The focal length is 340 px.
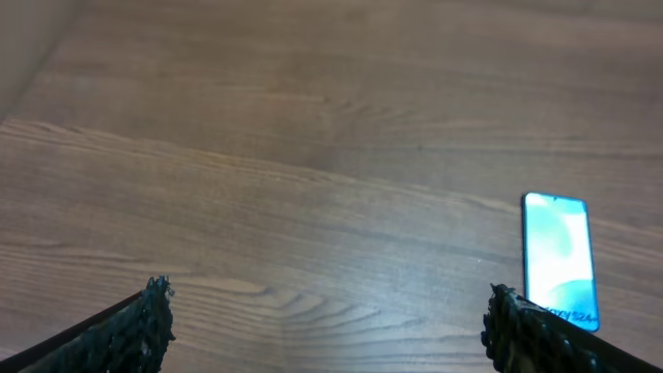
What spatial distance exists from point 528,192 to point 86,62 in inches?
27.63

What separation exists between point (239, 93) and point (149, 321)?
0.47 meters

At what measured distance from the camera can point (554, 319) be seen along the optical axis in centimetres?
7.3

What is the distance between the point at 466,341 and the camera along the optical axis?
1.218 ft

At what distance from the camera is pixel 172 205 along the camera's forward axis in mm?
443

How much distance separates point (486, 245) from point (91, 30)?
714 millimetres

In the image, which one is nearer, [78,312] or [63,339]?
[63,339]

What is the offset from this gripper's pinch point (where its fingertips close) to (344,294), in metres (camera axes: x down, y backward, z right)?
(0.092, -0.299, 0.015)

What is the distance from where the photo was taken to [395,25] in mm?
566

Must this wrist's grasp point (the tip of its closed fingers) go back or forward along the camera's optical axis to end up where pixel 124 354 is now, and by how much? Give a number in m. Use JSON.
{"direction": "back", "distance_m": 0.017}

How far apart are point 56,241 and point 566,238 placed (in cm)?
63.8

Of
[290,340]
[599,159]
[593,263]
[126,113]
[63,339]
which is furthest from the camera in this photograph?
[126,113]

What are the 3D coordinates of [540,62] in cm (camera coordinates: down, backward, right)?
(-19.7, -52.7, 32.8)

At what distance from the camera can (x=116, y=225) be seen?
43.4 centimetres

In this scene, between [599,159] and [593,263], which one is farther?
[599,159]

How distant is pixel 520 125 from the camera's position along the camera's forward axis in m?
0.48

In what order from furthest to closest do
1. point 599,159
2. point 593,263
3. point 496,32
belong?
point 496,32 → point 599,159 → point 593,263

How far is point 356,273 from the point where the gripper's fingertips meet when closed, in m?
0.32

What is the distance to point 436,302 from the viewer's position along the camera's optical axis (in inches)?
15.30

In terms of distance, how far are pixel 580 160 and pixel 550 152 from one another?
0.04m

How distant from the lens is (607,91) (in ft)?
1.65

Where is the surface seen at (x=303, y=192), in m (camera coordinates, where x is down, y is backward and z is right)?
(0.006, -0.447, -0.039)

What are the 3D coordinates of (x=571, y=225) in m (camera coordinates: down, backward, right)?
(0.047, -0.413, 0.295)

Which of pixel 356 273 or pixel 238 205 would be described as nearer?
pixel 356 273

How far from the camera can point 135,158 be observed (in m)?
0.47

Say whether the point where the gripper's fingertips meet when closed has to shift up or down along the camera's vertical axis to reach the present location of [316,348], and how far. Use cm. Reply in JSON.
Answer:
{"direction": "down", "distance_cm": 14.5}

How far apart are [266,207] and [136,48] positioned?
37.4 centimetres
